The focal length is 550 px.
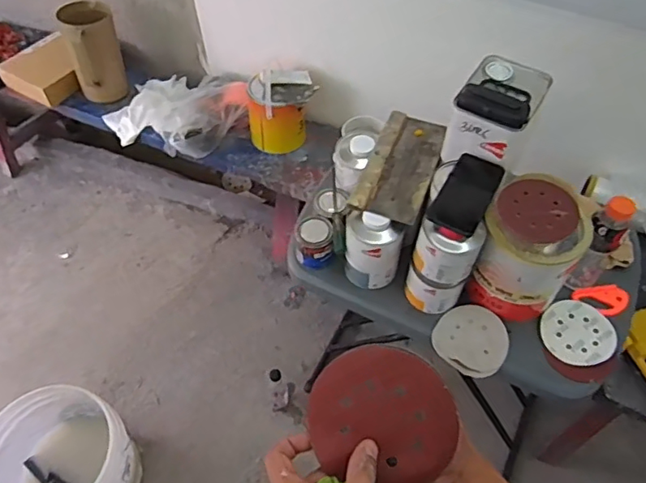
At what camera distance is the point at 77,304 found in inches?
71.49

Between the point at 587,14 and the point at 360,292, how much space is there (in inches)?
29.41

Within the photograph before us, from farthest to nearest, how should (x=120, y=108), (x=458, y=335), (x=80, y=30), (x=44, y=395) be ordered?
(x=120, y=108) > (x=80, y=30) > (x=44, y=395) > (x=458, y=335)

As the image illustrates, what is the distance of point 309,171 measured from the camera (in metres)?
1.539

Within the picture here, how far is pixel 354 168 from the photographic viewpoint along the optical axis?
3.361 ft

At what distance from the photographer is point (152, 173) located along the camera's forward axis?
210.4 cm

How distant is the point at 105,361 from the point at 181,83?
915 millimetres

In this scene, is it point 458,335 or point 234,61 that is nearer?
point 458,335

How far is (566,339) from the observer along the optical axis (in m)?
0.955

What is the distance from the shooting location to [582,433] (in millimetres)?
1473

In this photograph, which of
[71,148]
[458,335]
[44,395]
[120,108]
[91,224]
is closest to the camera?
[458,335]

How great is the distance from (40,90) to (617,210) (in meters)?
1.616

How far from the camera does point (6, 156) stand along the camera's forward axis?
2.077 meters

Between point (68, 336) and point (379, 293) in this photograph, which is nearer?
point (379, 293)

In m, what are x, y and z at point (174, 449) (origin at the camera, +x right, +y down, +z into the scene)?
(-0.412, 0.580, 1.522)

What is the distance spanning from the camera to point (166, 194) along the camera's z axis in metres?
2.055

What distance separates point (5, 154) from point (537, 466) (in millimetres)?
2100

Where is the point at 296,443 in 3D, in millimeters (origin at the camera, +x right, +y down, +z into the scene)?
(-22, 171, 461)

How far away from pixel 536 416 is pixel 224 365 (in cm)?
90.6

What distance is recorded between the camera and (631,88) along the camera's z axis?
1.192 meters

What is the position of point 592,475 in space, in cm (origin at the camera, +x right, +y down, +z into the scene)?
(72.4, 63.0, 147.2)

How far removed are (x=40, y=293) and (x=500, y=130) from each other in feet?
5.302

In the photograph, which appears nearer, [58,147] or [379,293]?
[379,293]
